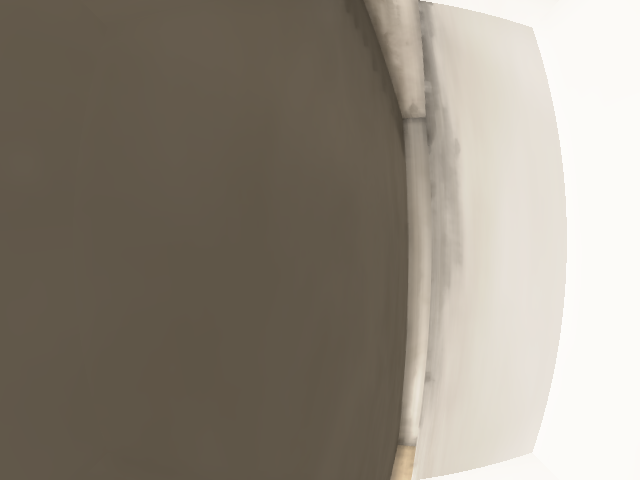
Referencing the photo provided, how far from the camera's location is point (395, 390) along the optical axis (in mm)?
1542

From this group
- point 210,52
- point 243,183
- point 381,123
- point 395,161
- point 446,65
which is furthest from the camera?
point 395,161

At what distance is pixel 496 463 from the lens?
0.379 feet

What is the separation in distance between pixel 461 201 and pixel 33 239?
1.311 feet

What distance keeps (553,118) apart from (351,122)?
0.49 meters

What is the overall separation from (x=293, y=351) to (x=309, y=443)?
0.479 feet

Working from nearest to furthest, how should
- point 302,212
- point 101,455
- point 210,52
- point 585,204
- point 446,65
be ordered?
1. point 585,204
2. point 101,455
3. point 210,52
4. point 302,212
5. point 446,65

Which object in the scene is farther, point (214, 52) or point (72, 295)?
point (214, 52)

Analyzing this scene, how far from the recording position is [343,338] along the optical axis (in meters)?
0.48

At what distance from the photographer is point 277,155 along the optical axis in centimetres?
26.7

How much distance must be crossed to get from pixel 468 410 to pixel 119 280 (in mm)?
276

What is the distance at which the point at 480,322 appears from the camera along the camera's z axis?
22.3cm

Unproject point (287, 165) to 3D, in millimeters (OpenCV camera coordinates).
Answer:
(-30, -69, 287)

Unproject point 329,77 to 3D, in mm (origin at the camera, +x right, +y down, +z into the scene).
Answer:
(14, -237, 417)

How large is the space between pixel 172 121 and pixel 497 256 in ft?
0.68

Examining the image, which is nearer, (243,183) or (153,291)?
(153,291)

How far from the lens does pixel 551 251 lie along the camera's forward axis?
0.09m

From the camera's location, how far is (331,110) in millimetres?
423

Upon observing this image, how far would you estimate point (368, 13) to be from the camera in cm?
85.0

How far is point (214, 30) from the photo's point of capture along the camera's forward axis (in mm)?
171

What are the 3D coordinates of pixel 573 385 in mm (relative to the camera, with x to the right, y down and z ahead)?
(72, 42, 62)

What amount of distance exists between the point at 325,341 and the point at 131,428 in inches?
11.74

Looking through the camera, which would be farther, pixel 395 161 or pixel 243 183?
pixel 395 161
